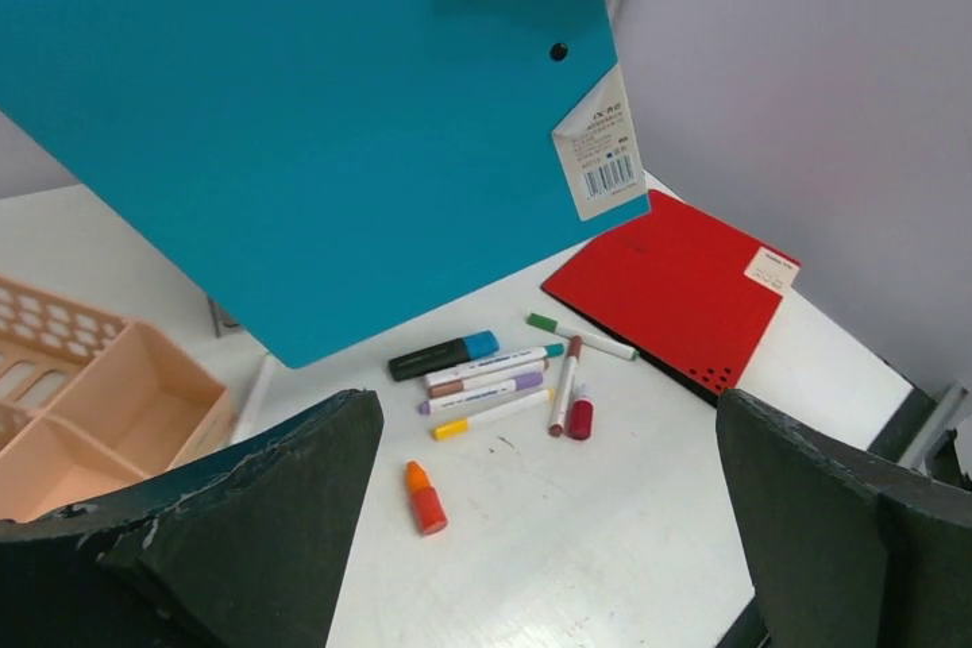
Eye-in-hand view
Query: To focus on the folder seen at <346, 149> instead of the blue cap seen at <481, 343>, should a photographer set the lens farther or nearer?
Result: nearer
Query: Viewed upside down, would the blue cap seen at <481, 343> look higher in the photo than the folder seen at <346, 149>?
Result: yes
